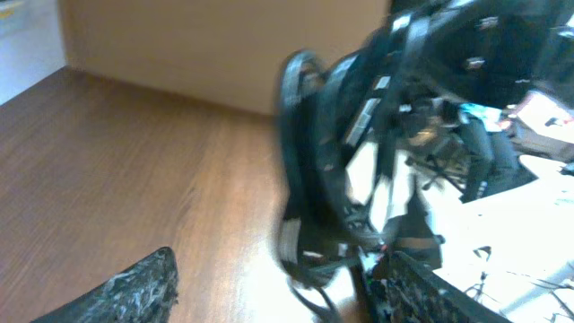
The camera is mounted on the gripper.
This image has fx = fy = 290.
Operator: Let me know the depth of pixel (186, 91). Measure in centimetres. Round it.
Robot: 85 cm
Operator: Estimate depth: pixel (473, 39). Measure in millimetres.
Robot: 165 mm
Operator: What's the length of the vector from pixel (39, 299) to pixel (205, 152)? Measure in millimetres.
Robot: 389 mm
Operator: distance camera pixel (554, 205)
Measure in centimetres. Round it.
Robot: 38 cm
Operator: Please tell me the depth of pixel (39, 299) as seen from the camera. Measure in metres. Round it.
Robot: 0.36 m
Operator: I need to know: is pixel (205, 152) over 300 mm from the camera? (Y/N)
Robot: Y
